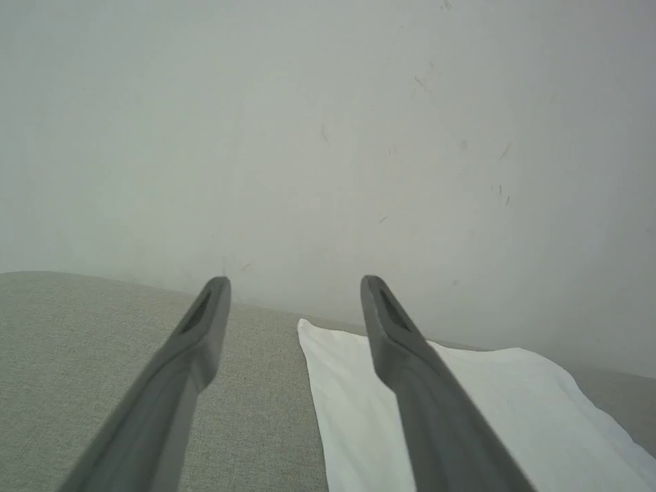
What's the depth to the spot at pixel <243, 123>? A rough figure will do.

approximately 19 in

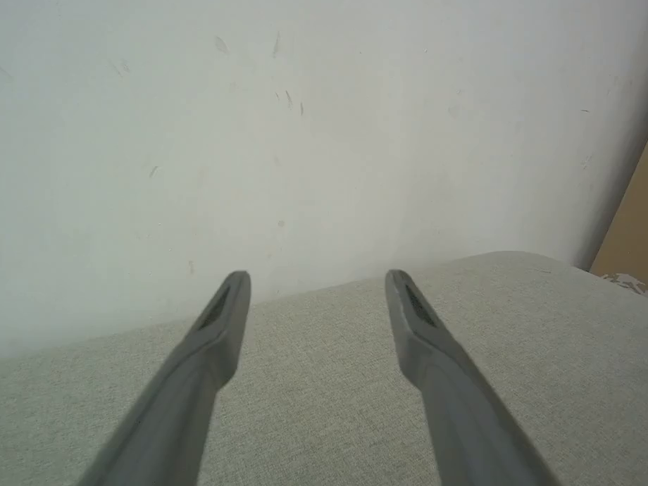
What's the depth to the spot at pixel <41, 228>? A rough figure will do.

approximately 15 in

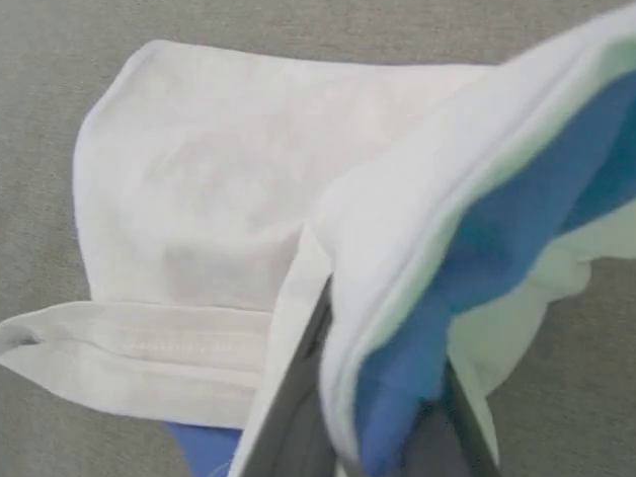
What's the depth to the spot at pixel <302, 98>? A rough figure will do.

approximately 9 in

